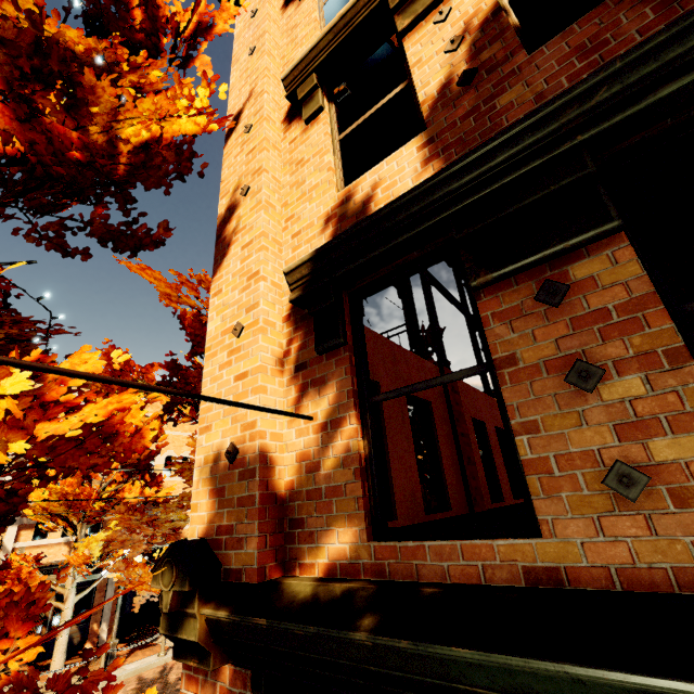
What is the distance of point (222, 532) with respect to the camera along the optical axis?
2.67m

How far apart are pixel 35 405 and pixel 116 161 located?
247 cm

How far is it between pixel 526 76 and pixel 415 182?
97cm

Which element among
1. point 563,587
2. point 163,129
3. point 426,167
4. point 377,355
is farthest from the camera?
point 377,355

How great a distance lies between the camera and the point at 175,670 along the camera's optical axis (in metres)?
11.8

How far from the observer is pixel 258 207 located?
380 cm

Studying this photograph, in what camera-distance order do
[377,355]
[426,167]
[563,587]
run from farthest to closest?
[377,355] > [426,167] > [563,587]

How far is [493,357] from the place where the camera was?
2.02 meters

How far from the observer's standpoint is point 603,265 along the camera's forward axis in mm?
1805

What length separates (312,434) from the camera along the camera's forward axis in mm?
2717

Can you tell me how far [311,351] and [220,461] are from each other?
3.95 feet

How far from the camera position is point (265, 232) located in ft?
11.8

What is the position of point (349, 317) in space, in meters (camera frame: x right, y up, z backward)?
(0.02, 0.25, -2.92)

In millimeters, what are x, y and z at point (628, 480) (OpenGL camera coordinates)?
(1188, -565, -1465)

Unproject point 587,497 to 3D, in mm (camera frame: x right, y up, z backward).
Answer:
(1095, -685, -1582)

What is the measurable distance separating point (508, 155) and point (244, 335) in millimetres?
2491

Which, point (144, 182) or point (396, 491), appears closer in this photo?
point (144, 182)

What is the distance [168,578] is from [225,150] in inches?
200

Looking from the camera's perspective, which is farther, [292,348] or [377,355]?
[377,355]

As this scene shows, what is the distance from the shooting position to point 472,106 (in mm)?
2652

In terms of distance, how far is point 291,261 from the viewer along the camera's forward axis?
3562 mm

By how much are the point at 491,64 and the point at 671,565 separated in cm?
329

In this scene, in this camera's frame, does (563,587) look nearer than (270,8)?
Yes
